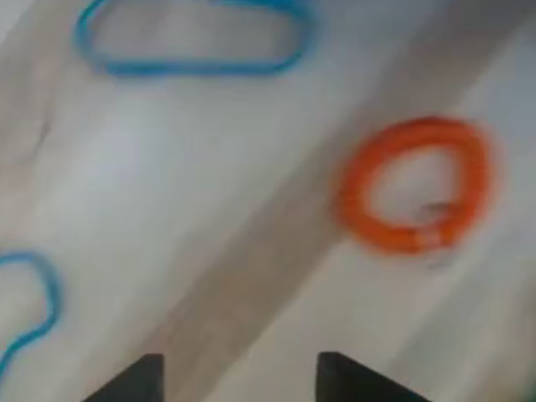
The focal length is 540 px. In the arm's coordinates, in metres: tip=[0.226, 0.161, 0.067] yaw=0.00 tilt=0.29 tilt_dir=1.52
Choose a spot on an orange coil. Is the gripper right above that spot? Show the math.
Orange coil: pixel (433, 132)
Going straight down, the gripper lands at: (223, 321)
Error right in the image ~ 0.072 m
Error up in the image ~ 0.065 m
Image right, in the arm's axes = (cos(yaw), sin(yaw)) = (cos(0.00), sin(0.00)) = (1.000, 0.000)
Image up, in the arm's axes = (-sin(yaw), cos(yaw)) = (0.000, 1.000)
Move = error right * image right + error up * image up = 0.072 * (1.000, 0.000) + 0.065 * (0.000, 1.000) = (0.072, 0.065) m
Goal = tip + move = (0.226, 0.161) + (0.072, 0.065) = (0.298, 0.226) m
Distance to move = sqrt(0.072**2 + 0.065**2) = 0.097 m
Lined up (within 0.02 m)? 0.097 >= 0.02, so no
